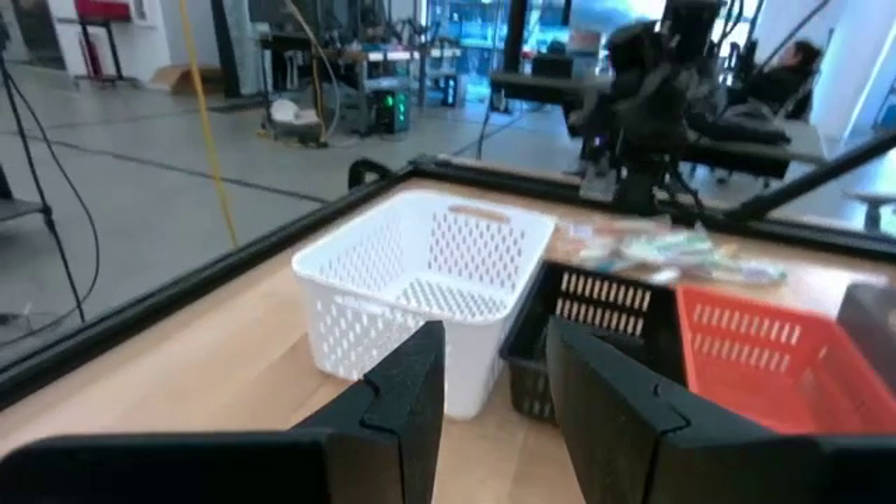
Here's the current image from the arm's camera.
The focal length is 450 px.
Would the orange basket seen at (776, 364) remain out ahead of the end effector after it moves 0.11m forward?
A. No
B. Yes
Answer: B
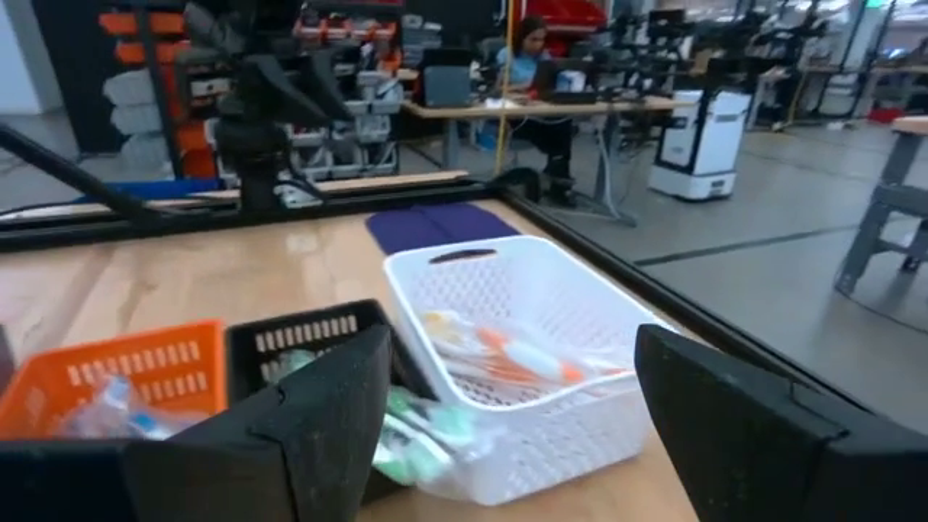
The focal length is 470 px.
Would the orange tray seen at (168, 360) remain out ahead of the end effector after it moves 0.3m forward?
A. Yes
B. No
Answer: B
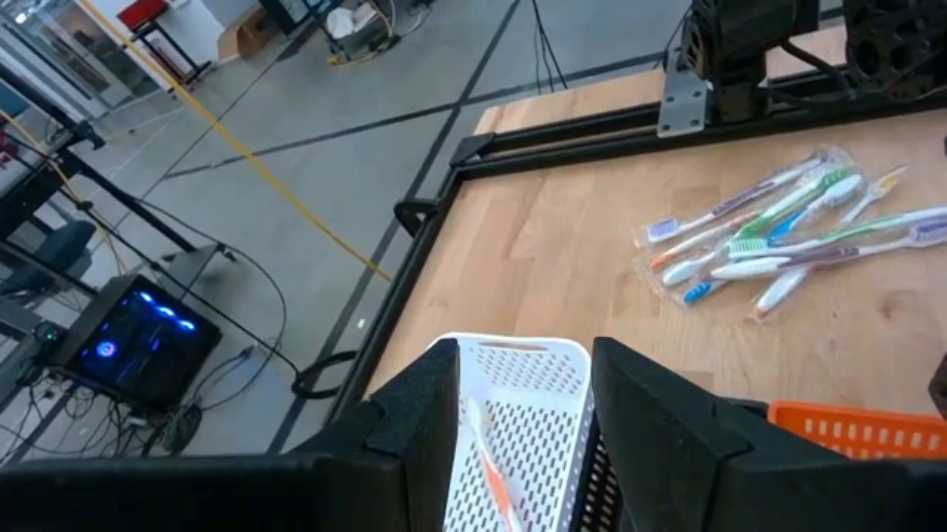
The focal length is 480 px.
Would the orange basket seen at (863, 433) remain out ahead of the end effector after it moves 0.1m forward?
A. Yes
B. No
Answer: A
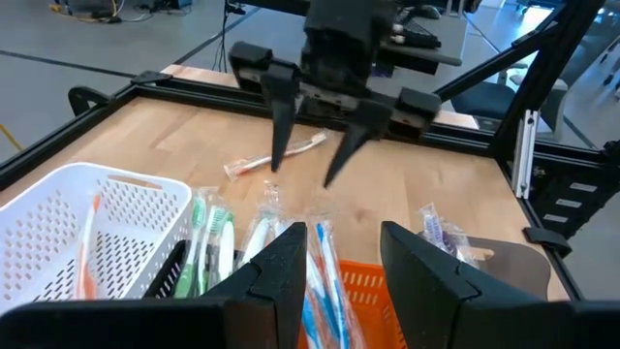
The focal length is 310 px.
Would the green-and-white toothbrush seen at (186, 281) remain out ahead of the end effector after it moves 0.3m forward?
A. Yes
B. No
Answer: B
